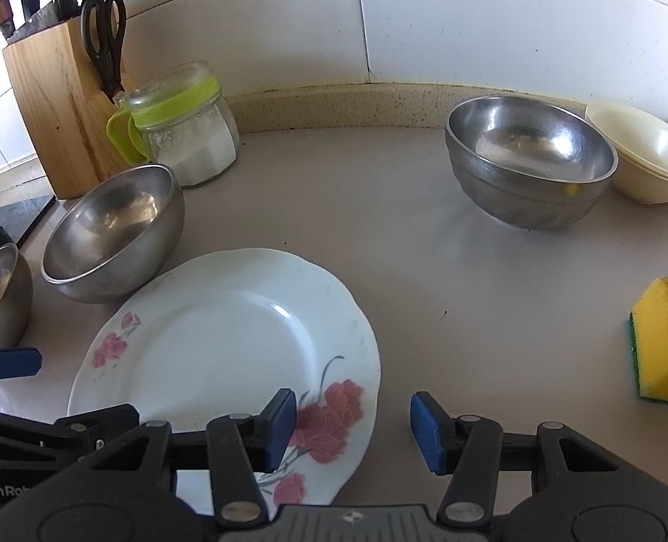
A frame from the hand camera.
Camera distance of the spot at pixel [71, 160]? approx. 32.8 centimetres
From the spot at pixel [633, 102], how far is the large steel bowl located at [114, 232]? approx. 45.5 centimetres
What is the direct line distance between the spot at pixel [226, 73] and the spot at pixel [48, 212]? approx. 27.8 centimetres
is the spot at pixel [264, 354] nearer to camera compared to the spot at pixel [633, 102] yes
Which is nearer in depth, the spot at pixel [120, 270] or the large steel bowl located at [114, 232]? the spot at pixel [120, 270]
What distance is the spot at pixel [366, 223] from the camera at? approx. 24.8 centimetres
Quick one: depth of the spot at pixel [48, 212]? approx. 37.4 centimetres
